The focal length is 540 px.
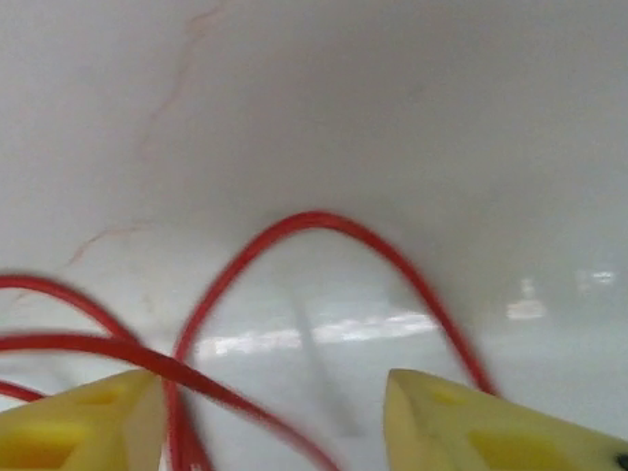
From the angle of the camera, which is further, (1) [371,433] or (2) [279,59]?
(1) [371,433]

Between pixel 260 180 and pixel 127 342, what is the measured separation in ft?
0.178

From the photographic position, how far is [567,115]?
0.308 ft

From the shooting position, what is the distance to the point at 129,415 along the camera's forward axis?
0.246 feet

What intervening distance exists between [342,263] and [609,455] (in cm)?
5.5

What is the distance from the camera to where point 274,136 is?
0.338ft

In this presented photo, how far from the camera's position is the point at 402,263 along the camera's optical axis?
4.27 inches

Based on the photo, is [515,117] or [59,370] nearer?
[515,117]

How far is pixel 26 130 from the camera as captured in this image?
111mm

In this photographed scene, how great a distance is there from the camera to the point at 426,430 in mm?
76

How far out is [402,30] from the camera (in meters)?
0.092

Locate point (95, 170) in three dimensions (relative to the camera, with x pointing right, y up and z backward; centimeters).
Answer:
(-4.7, 1.4, -11.2)

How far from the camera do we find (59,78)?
105mm

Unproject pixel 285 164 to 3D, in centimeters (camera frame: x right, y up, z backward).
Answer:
(-0.6, 1.4, -10.5)

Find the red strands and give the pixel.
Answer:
(244,267)

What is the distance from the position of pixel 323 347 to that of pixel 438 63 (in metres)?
0.063

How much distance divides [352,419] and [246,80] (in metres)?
0.078
